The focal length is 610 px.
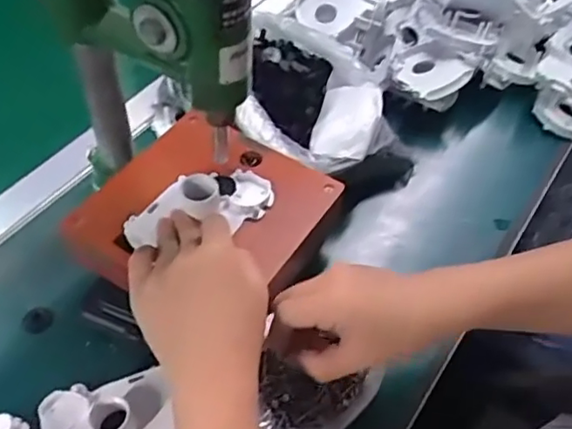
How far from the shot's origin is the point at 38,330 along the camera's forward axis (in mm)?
457

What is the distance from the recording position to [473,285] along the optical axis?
1.316 ft

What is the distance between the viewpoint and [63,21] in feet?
1.347

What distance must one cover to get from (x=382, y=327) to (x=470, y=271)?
0.077m

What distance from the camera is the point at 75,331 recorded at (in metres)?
0.455

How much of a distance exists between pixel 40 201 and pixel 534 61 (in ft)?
1.635

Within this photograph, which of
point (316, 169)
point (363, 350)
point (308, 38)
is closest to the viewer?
point (363, 350)

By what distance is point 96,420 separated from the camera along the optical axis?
39.4 cm

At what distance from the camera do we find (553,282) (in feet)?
1.335

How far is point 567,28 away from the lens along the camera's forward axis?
2.097 feet

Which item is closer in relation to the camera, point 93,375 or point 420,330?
point 420,330

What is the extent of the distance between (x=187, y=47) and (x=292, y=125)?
206 millimetres

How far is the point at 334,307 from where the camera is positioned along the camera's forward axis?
37.3 centimetres

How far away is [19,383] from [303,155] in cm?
27.4

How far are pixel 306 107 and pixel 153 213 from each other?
189 millimetres

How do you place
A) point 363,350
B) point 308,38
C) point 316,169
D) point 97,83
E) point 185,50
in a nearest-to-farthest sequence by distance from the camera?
point 185,50
point 363,350
point 97,83
point 316,169
point 308,38

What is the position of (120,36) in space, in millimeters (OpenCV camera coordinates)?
(-103, -112, 383)

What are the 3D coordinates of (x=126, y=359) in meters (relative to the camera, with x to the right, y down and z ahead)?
(-0.118, 0.107, 0.452)

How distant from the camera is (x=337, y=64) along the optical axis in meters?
0.573

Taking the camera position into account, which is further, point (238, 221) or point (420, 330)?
point (238, 221)

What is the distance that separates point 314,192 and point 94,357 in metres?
0.204

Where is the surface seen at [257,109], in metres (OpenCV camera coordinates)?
(-0.024, -0.088, 0.514)

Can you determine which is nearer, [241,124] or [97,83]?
[97,83]
